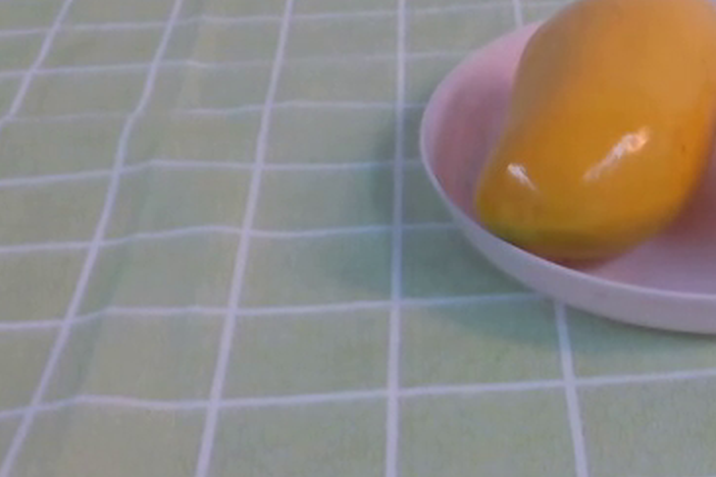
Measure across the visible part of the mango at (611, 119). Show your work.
True size ≈ 6.3 cm
Opposite edges: (512, 85), (710, 153)
Size in pixels = √((710 - 512)² + (153 - 85)²) = 209 px
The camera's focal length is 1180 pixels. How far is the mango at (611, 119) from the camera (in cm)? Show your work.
Distance = focal length · true size / size in pixels = 1180 · 6.3 / 209 = 35.6 cm
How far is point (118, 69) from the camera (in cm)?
47.4
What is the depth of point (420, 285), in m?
0.360
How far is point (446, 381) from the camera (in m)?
0.326
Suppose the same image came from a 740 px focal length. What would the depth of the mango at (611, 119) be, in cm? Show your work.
Distance = focal length · true size / size in pixels = 740 · 6.3 / 209 = 22.3 cm
